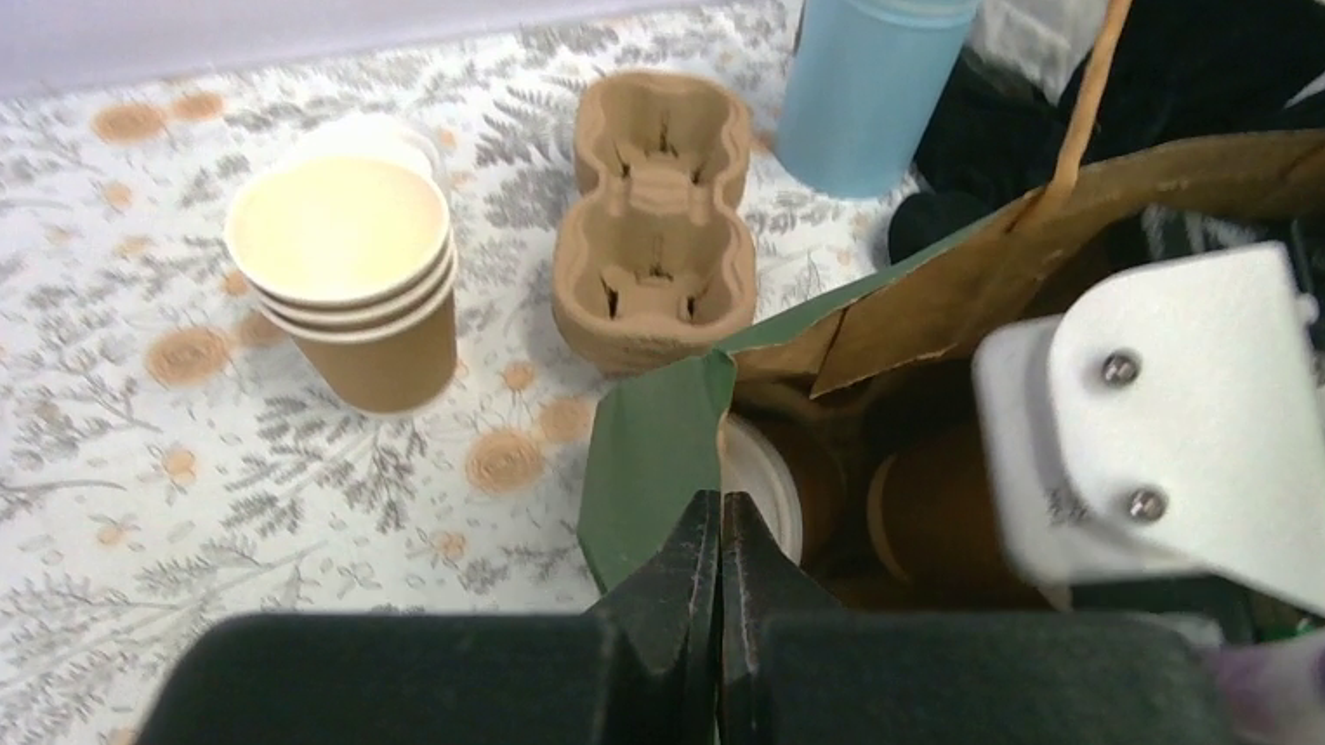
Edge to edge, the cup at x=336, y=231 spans 9 cm.
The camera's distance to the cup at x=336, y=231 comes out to 32 cm.
